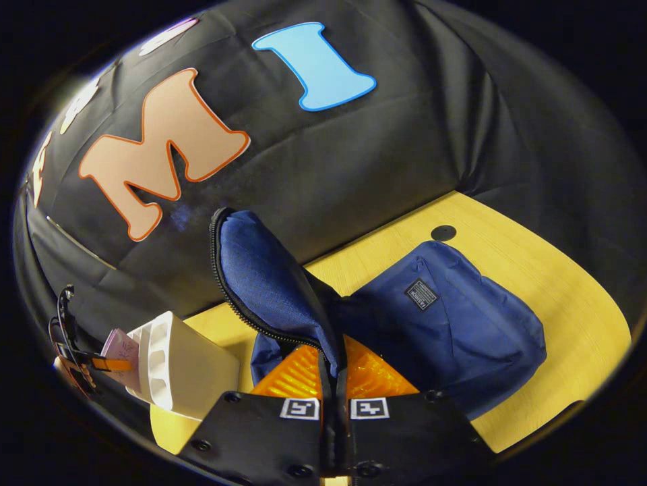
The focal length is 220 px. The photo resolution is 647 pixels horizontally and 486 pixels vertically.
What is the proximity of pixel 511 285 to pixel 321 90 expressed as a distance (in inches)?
17.89

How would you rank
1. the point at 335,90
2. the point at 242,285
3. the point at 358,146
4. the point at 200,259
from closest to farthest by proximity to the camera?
the point at 242,285, the point at 335,90, the point at 358,146, the point at 200,259

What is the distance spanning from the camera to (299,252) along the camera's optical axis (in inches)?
18.77

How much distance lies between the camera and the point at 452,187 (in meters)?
0.430

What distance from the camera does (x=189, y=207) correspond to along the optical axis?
0.353m

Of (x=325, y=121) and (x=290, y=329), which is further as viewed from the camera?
(x=325, y=121)

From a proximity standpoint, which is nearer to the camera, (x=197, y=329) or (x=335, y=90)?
(x=335, y=90)

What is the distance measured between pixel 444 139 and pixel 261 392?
0.499 meters

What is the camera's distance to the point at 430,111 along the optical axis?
0.300m

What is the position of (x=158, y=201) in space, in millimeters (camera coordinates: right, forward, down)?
(-324, 320, -94)

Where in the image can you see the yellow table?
[551,283]

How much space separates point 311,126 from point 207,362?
498 millimetres

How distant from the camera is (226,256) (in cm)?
10.7

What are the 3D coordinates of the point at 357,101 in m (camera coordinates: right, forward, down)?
(0.053, 0.289, -0.276)

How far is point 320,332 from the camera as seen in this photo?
0.101 m

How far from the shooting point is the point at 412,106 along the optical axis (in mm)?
296

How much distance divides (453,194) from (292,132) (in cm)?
40.3

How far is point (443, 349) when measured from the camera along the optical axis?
18.4 cm
